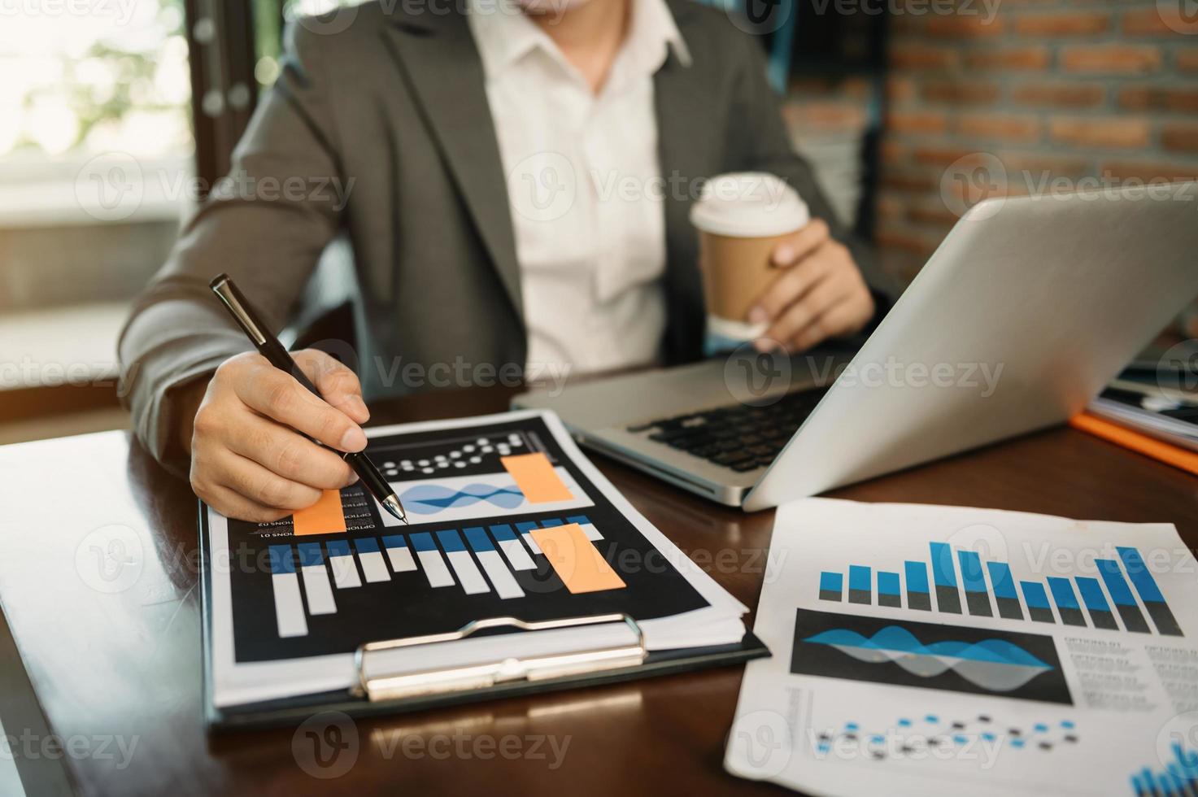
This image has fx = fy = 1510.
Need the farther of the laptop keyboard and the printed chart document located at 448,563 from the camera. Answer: The laptop keyboard
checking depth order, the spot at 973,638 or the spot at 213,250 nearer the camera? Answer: The spot at 973,638
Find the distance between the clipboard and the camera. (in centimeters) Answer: 59.5 cm
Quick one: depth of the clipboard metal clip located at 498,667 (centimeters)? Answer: 59.9 cm
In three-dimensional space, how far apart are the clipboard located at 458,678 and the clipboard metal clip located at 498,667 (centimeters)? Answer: 1.6 cm
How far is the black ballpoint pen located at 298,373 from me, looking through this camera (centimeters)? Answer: 75.1 cm
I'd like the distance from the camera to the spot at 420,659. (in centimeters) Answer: 59.8 cm
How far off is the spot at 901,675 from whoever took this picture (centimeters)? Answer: 61.1 cm
